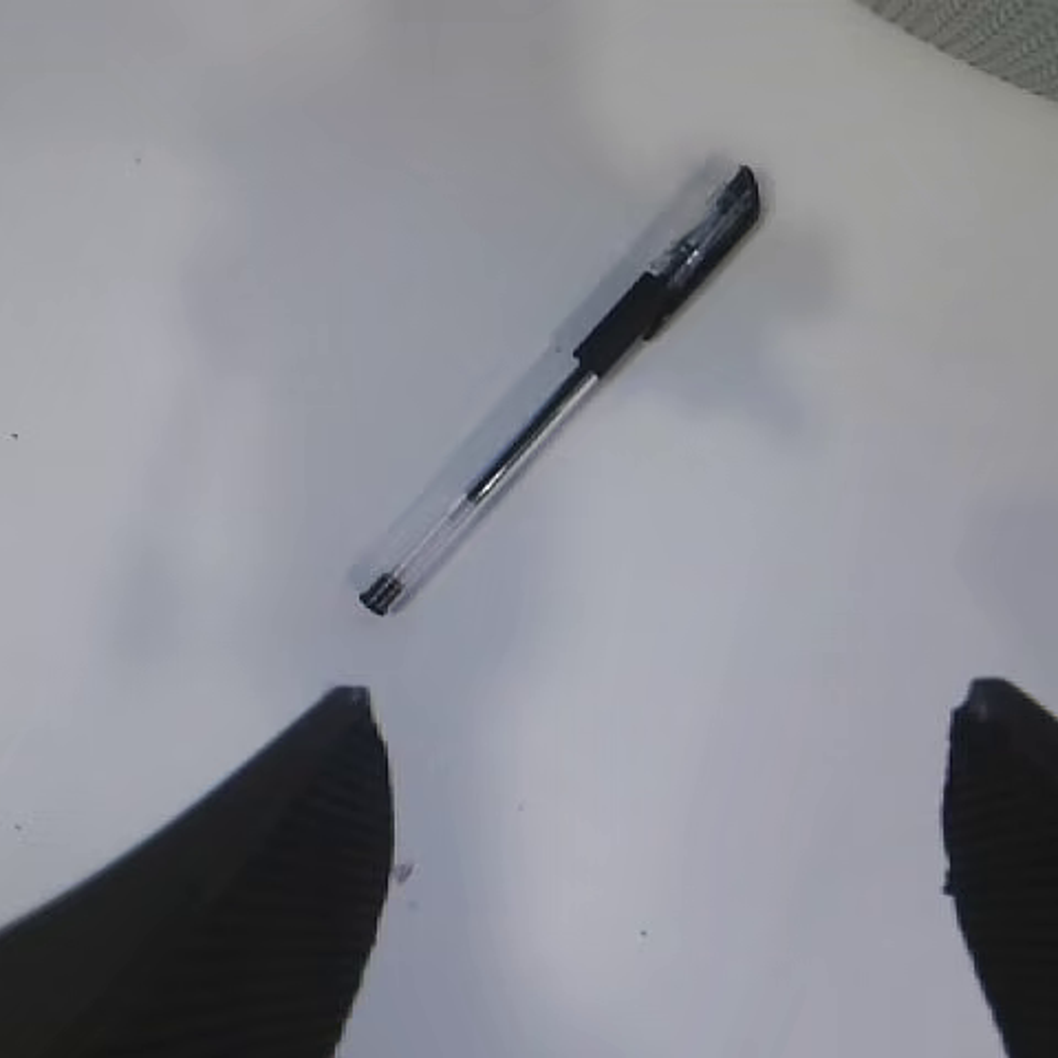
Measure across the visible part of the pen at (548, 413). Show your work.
Real size ≈ 14.8 cm
Endpoints: (372, 609), (756, 184)
Size in the image = sqrt((756 - 372)^2 + (609 - 184)^2) = 573 px
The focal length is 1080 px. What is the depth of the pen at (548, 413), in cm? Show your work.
Distance = focal length * real size / size in the image = 1080 * 14.8 / 573 = 27.9 cm
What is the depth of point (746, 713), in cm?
29.1
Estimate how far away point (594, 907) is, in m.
0.286
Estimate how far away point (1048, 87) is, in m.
0.289
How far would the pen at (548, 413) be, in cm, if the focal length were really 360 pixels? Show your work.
Distance = focal length * real size / size in the image = 360 * 14.8 / 573 = 9.3 cm
